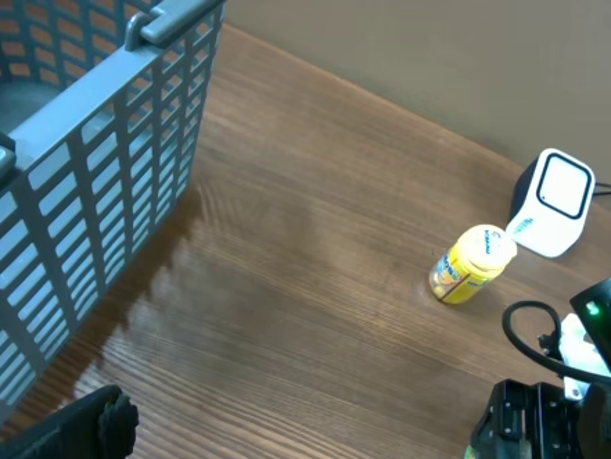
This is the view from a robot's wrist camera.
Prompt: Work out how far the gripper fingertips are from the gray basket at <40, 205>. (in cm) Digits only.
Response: 21.5

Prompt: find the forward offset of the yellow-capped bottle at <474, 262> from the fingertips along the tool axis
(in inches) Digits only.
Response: 13.4

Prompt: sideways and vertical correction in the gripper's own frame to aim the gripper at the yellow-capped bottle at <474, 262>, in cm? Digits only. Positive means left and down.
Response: (-12.1, 14.3)

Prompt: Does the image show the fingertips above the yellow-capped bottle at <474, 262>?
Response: no

